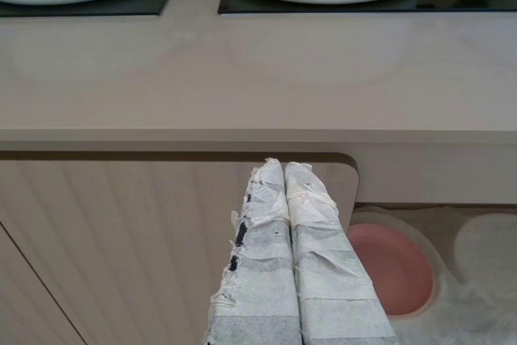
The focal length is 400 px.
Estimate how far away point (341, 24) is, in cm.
50.7
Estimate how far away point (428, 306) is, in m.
0.685
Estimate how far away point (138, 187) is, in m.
0.398
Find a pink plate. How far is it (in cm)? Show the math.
Location: (392, 257)
Edges: (375, 224), (419, 312)
Size in pixels = √((419 − 375)² + (312 − 224)²) = 98 px
Real size ≈ 17.7 cm
Distance = focal length × real size / size in pixels = 400 × 17.7 / 98 = 72.2 cm
